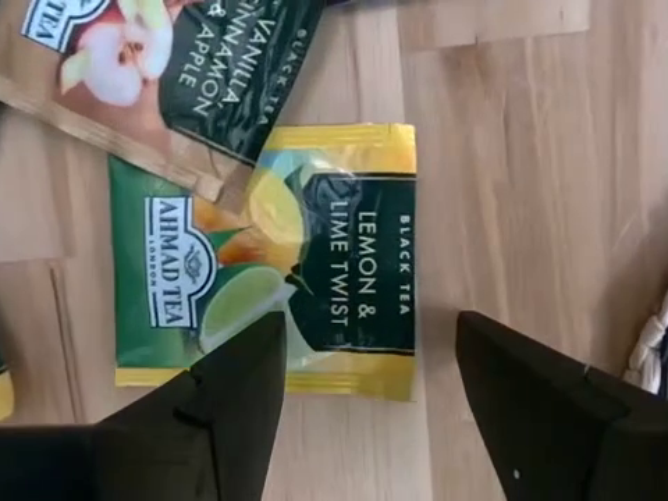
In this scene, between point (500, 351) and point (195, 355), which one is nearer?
point (500, 351)

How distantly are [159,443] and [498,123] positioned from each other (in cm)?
9.1

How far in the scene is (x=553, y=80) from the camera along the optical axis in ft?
0.324

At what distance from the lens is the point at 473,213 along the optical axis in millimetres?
102

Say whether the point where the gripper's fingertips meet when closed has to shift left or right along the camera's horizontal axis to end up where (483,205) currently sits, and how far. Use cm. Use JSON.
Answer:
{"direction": "right", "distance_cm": 2.2}

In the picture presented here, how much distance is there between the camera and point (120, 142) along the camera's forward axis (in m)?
0.108

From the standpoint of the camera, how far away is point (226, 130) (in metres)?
0.103

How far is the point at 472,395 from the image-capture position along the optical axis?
0.315ft

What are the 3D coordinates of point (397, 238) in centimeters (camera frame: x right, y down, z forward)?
(1.4, -0.3, 10.2)

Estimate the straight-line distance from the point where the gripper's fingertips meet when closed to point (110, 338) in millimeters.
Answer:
68

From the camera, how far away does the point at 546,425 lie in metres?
0.070

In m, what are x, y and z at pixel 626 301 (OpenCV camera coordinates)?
(0.066, 0.011, 0.100)

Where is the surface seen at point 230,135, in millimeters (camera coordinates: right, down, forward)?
(-24, -26, 103)

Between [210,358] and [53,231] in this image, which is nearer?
[210,358]

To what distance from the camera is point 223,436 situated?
62mm

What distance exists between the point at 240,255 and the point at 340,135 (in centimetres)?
3.6

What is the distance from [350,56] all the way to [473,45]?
0.028m

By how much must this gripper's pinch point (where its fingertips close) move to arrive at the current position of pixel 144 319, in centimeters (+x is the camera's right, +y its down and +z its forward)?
(-5.8, -0.2, 0.1)

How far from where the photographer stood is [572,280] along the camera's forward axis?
3.96 inches

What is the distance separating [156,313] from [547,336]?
0.302 ft

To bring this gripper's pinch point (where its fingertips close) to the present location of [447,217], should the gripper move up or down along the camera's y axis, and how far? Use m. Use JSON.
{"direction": "up", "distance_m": 0.026}

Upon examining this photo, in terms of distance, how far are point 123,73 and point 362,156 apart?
0.059 metres

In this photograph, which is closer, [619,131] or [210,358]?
[210,358]

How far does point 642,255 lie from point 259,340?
0.279 ft

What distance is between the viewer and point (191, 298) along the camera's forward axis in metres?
0.108
